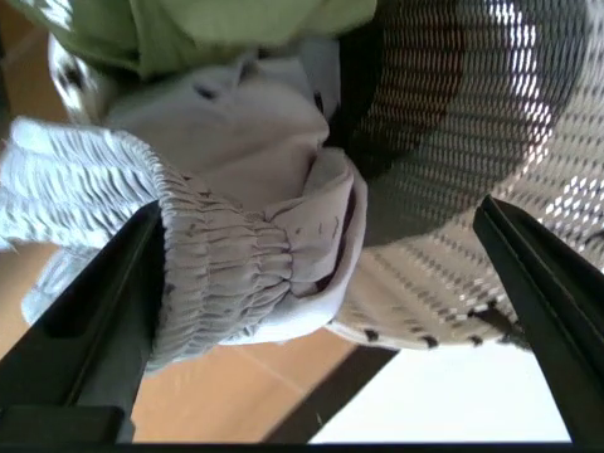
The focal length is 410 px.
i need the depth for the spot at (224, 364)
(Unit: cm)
76.9

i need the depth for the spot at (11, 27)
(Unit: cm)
45.0

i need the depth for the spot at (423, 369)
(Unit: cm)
82.2

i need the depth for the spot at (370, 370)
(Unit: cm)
86.9

